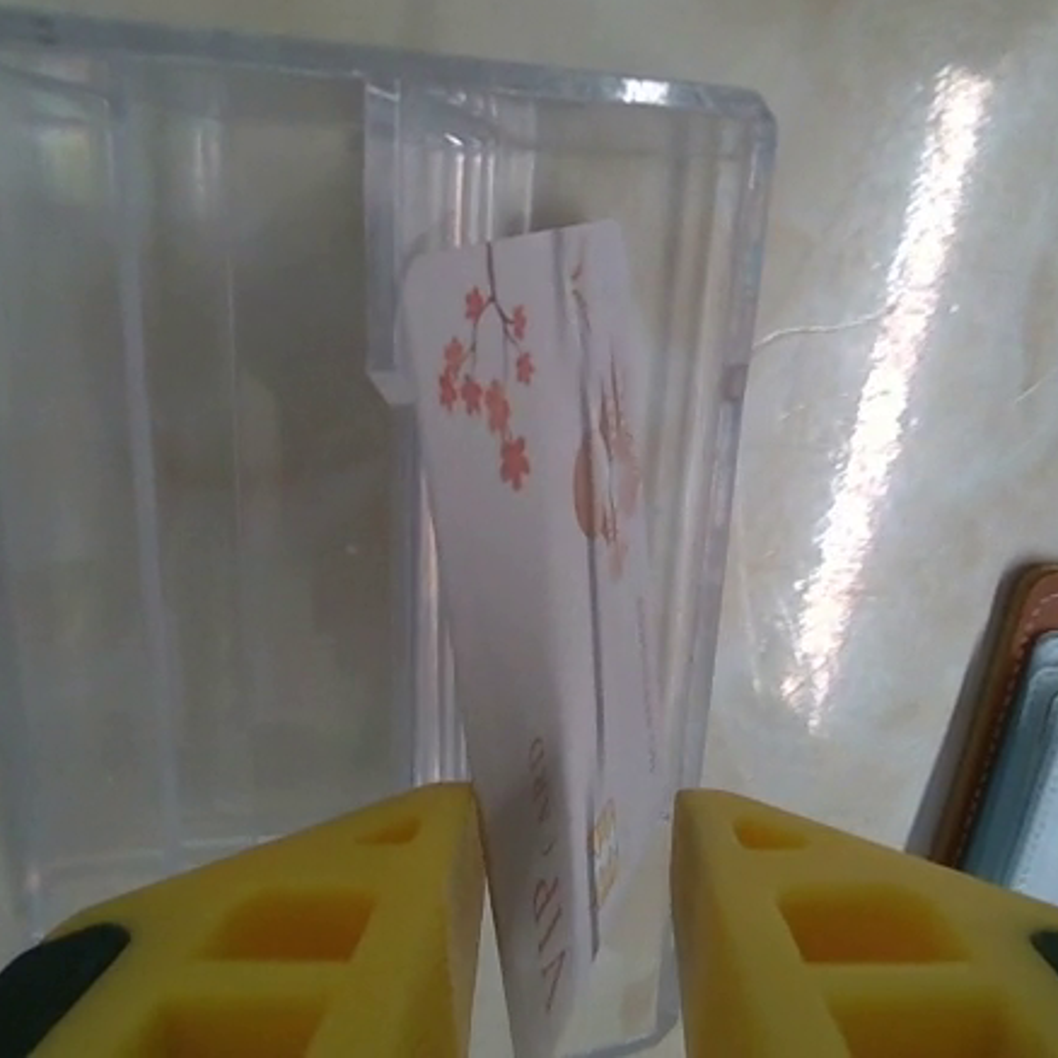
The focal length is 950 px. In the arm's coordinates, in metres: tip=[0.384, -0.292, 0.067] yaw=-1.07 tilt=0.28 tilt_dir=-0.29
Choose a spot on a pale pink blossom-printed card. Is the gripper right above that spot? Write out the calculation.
Pale pink blossom-printed card: at (520, 327)
Going straight down, the gripper lands at: (579, 833)
Offset right in the picture ≈ -0.004 m
Offset up in the picture ≈ 0.049 m
Picture right, in the arm's axes = (cos(yaw), sin(yaw)) = (cos(-1.07), sin(-1.07)) = (0.480, -0.877)
Picture up, in the arm's axes = (-sin(yaw), cos(yaw)) = (0.877, 0.480)
Move = offset right × picture right + offset up × picture up = -0.004 × (0.480, -0.877) + 0.049 × (0.877, 0.480) = (0.041, 0.027) m
New position = tip + move = (0.384, -0.292) + (0.041, 0.027) = (0.425, -0.265) m
Length of the move = √(0.041² + 0.027²) = 0.049 m
Lined up (within 0.02 m)? 0.049 ≥ 0.02, so no
